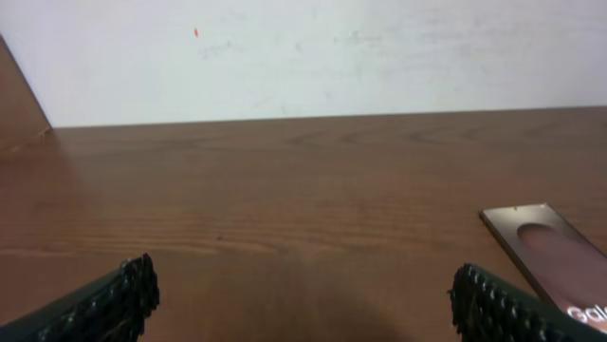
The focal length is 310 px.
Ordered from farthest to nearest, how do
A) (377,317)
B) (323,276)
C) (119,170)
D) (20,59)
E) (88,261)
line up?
1. (20,59)
2. (119,170)
3. (88,261)
4. (323,276)
5. (377,317)

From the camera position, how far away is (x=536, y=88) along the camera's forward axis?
0.565 meters

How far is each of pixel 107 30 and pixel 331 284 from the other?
1.814 feet

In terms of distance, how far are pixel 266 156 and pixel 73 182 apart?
11.28 inches

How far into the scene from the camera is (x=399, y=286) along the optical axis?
27.5 cm

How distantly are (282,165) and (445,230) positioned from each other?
238 millimetres

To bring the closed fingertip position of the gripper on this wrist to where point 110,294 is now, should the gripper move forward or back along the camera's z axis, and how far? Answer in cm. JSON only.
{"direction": "back", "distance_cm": 2.0}

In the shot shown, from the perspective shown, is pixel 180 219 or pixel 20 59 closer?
pixel 180 219

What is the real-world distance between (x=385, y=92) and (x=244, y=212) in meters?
0.355

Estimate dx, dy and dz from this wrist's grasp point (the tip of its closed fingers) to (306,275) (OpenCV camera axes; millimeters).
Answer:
(2, 65, 195)

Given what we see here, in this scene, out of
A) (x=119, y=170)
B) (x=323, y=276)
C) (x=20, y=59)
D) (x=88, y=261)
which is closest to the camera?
(x=323, y=276)

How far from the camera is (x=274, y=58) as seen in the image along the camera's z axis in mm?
537

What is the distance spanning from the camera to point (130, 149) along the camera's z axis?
53.0 centimetres

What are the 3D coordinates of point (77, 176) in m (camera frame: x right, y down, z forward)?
(-0.348, 0.007, 0.464)

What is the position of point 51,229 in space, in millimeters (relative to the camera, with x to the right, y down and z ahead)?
(-303, 69, 363)

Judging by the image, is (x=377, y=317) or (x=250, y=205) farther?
(x=250, y=205)

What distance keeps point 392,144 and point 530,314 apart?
0.446 metres

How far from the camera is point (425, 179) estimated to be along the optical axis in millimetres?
413

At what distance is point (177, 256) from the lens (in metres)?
0.318

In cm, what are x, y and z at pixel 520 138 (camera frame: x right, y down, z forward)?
(34.6, -5.4, 49.3)

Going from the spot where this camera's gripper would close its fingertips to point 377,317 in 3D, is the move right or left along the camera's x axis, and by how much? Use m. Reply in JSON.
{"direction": "right", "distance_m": 0.059}

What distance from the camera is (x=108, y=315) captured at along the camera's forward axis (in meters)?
0.075

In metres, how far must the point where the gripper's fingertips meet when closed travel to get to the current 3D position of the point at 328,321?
0.180

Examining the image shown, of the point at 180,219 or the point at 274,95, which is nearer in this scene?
the point at 180,219

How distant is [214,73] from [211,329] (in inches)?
17.24

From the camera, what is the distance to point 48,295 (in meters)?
0.284

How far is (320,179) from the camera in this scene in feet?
1.398
